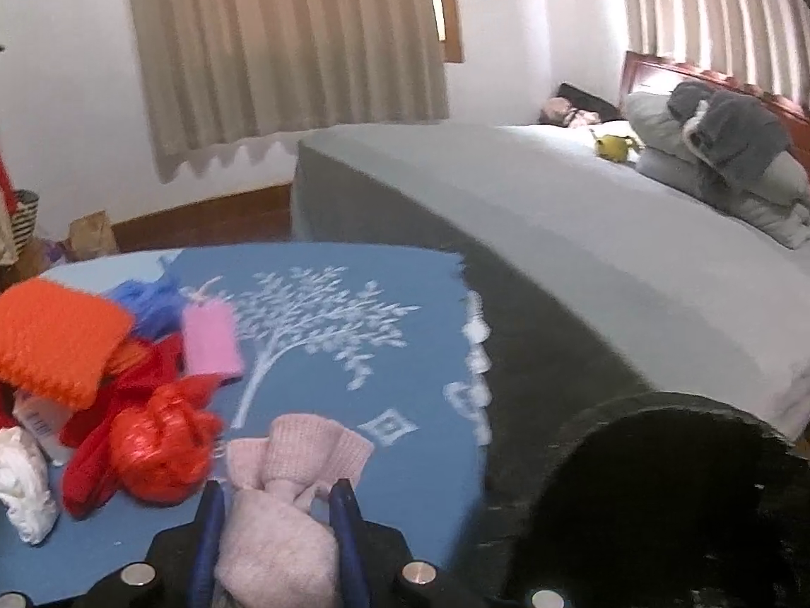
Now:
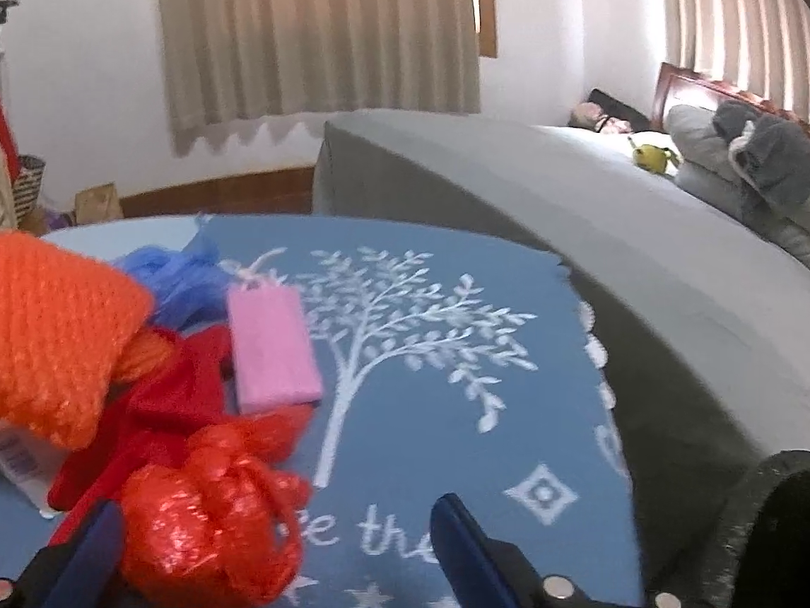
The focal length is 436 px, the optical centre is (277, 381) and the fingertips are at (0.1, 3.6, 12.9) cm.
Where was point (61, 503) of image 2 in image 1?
[70, 441]
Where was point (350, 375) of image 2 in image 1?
[265, 360]
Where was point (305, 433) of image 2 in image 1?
[221, 392]
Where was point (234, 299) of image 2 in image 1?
[187, 315]
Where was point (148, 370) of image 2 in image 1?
[130, 365]
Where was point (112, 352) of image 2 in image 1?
[105, 354]
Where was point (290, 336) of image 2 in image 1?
[223, 338]
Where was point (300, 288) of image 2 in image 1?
[242, 303]
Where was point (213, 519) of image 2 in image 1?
[159, 433]
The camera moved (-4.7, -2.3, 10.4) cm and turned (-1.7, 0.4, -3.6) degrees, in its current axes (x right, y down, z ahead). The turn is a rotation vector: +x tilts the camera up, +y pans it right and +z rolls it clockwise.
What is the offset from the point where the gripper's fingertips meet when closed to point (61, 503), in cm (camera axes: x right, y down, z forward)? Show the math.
Match in image 1: (70, 441)
Lens distortion: too large to triangulate
Estimated depth: about 14.9 cm
Right of the camera: about -8.4 cm
Down from the camera: about 4.7 cm
Offset = (right, down, depth) - fingertips = (-8.4, 4.7, 14.9) - (0.1, 3.6, 12.9) = (-8.5, 1.1, 2.0) cm
If I closed now, would that point be between the fingertips? no
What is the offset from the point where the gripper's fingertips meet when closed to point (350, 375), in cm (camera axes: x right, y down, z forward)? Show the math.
Match in image 1: (265, 360)
Lens distortion: small
With the camera's turn undone = (265, 360) rotated by (1.7, -0.4, 3.6) degrees = (264, 346)
Disparity in x = 264 - 350 = -86 px
Pixels from centre = 264 - 277 = -13 px
Depth = (focal length * move right - pixels from centre * move ahead) / disparity = (436 * (-4.7) - (-13) * 10.4) / (-86) = (-2049.2 - (-135.2)) / (-86) = -1914 / (-86) = 22.3 cm
Right of the camera = (x - centre x) * depth / focal length = (350 - 277) * 22.3 / 436 = 3.7 cm
Down from the camera = (y - centre y) * depth / focal length = (375 - 381) * 22.3 / 436 = -0.3 cm
Offset = (right, down, depth) - fingertips = (3.7, -0.3, 22.3) - (0.1, 3.6, 12.9) = (3.6, -3.9, 9.4) cm
If I closed now, would that point be between the fingertips? no
